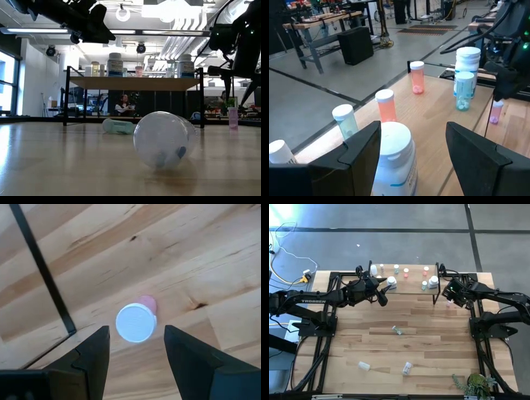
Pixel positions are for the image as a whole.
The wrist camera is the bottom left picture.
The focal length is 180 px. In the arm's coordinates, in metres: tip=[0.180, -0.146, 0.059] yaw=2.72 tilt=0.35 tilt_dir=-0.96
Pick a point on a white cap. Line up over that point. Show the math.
White cap: pixel (135, 322)
Going straight down, the gripper lands at: (143, 326)
Offset right in the picture ≈ -0.006 m
Offset up in the picture ≈ 0.003 m
Picture right, in the arm's axes = (cos(yaw), sin(yaw)) = (cos(2.72), sin(2.72)) = (-0.912, 0.409)
Picture up, in the arm's axes = (-sin(yaw), cos(yaw)) = (-0.409, -0.912)
Move = offset right × picture right + offset up × picture up = -0.006 × (-0.912, 0.409) + 0.003 × (-0.409, -0.912) = (0.004, -0.005) m
Target = tip + move = (0.180, -0.146) + (0.004, -0.005) = (0.184, -0.151) m
Distance to move = √(0.004² + (-0.005)²) = 0.006 m
Lined up before moving (within 0.02 m)? 0.006 < 0.02, so yes
